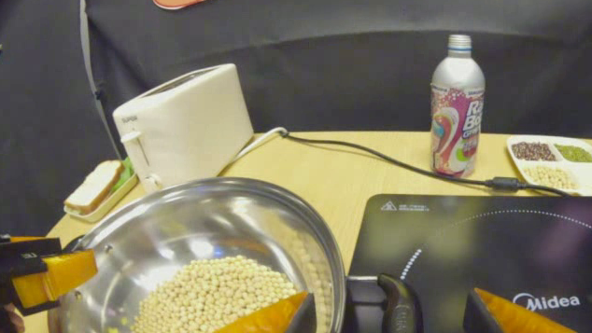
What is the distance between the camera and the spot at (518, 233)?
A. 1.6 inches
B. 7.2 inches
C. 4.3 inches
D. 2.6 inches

B. 7.2 inches

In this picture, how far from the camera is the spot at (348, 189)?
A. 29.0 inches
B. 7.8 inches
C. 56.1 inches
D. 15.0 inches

D. 15.0 inches

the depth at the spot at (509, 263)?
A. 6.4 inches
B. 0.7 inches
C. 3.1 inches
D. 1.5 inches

A. 6.4 inches

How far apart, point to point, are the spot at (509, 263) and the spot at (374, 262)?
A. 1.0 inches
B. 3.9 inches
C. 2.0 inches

B. 3.9 inches

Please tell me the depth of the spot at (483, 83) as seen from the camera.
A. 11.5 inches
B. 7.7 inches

A. 11.5 inches

